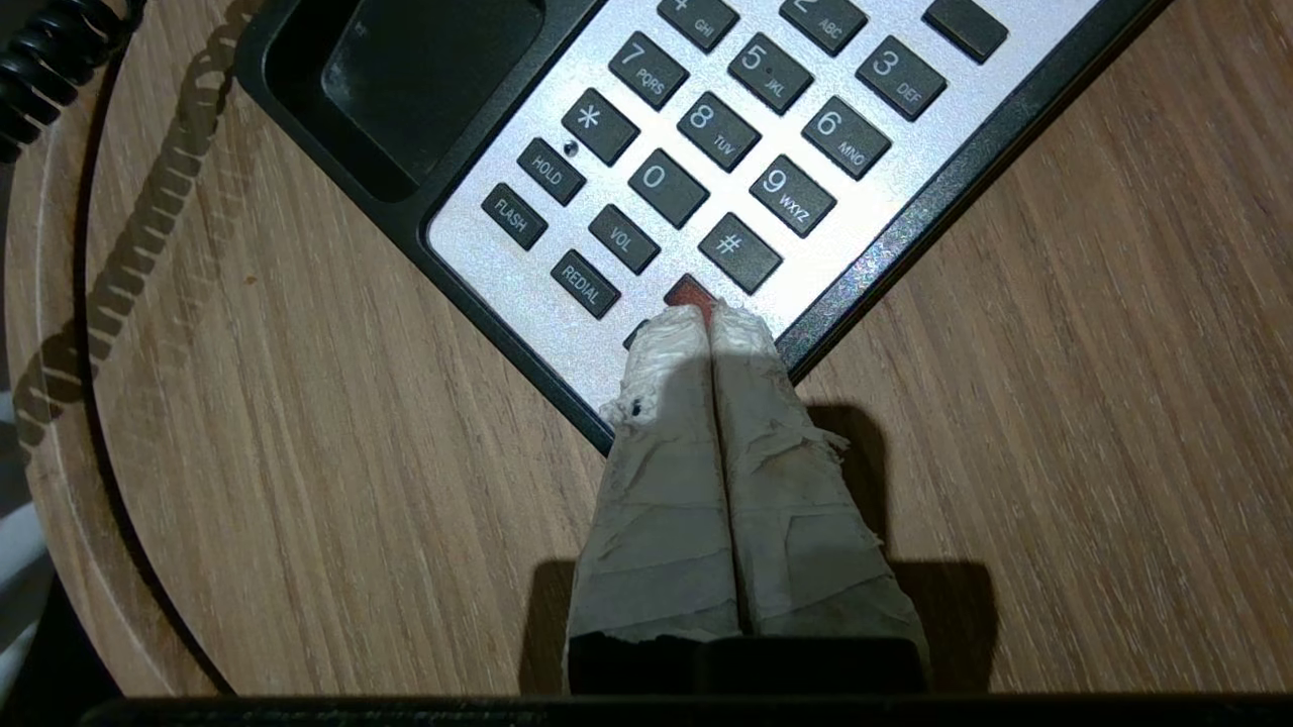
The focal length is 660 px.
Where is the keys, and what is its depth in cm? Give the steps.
Position in the image: (707, 131)
Edge pixels: (691, 108), (745, 155)
Size in pixels = √((745 − 691)² + (155 − 108)²) = 72 px
Physical size ≈ 1.5 cm
Distance = focal length × physical size / size in pixels = 660 × 1.5 / 72 = 13.8 cm
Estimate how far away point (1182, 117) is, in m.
0.159
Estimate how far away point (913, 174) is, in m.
0.125
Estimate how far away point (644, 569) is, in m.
0.078
